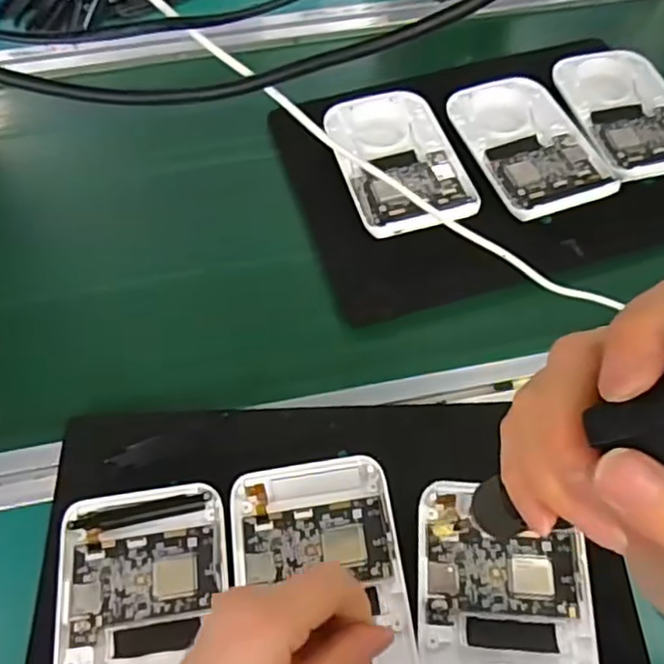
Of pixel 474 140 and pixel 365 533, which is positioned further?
pixel 474 140

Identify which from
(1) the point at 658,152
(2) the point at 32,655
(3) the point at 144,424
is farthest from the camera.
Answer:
(1) the point at 658,152

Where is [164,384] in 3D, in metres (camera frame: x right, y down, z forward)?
(-0.113, 0.036, 0.445)

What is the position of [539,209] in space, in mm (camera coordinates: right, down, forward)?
(164, -96, 518)

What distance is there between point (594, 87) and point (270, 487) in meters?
0.469

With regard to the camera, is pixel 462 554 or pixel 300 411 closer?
pixel 462 554

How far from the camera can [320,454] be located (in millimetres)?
423

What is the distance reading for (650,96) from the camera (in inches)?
23.51

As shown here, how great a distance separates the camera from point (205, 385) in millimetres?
448

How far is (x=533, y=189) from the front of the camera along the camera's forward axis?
53.9cm

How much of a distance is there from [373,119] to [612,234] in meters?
0.243

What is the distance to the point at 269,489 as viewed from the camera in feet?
1.340

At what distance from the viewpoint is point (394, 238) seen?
0.511 metres

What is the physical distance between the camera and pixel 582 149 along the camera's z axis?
56.0 centimetres

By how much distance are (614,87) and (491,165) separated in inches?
6.20

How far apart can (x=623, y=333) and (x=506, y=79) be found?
1.632 ft

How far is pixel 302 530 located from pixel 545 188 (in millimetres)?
336

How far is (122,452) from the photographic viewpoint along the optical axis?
16.95 inches

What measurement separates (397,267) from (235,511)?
0.720ft

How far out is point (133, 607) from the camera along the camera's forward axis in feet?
1.239

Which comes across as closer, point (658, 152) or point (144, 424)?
point (144, 424)

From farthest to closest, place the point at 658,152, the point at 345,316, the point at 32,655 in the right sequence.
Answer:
the point at 658,152
the point at 345,316
the point at 32,655

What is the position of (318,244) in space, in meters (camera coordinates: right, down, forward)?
(-0.011, -0.071, 0.535)
